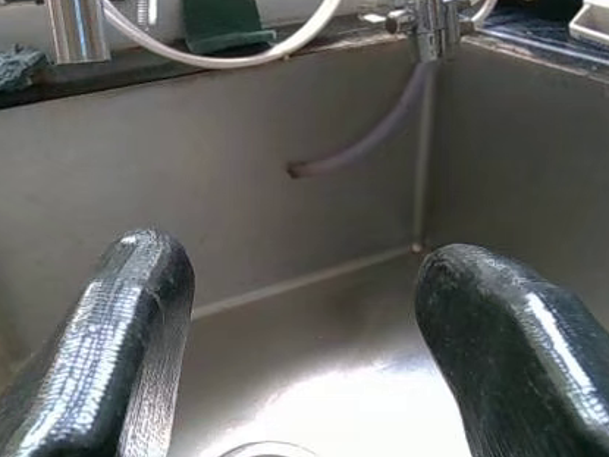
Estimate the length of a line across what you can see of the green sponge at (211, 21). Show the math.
Actual span ≈ 6.3 cm
Opposite edges: (184, 23), (260, 18)
Span in pixels = √((260 - 184)² + (23 - 18)²) = 76 px
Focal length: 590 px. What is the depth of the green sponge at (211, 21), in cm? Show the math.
Distance from the camera = focal length · actual span / span in pixels = 590 · 6.3 / 76 = 48.9 cm
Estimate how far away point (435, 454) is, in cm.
42.5
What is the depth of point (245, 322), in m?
0.55
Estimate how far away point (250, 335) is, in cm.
53.4
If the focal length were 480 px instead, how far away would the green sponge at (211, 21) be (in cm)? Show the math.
Distance from the camera = focal length · actual span / span in pixels = 480 · 6.3 / 76 = 39.8 cm
